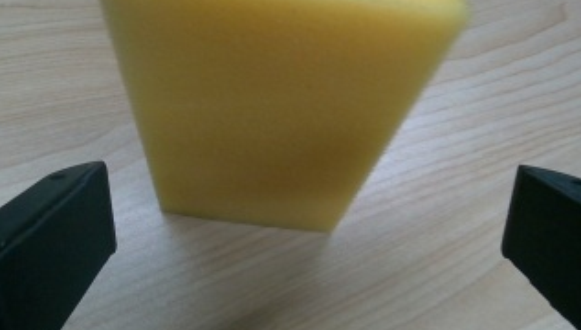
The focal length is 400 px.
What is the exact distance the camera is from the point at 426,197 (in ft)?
0.590

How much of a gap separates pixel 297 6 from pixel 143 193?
11.4 centimetres

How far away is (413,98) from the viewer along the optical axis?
0.091m

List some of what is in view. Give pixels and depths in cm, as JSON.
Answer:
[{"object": "sponge", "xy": [283, 77], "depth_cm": 8.8}]

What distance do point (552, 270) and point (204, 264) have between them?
109mm

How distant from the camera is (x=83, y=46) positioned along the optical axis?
18.9 cm

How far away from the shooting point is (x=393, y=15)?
0.073m

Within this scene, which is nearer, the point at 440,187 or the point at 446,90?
the point at 440,187

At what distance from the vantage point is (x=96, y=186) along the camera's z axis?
83mm

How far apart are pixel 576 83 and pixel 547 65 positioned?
0.71 inches

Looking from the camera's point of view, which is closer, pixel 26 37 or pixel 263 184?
pixel 263 184

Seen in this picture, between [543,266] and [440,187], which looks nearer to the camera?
[543,266]

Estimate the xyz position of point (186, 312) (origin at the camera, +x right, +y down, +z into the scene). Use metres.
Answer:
(-0.037, 0.052, 0.141)

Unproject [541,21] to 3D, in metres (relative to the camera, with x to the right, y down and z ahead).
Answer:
(0.158, -0.091, 0.256)

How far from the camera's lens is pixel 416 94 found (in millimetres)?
91

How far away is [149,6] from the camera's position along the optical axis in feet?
0.238

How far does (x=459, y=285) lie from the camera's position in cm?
16.3

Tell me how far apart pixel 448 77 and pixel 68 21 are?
0.202 metres
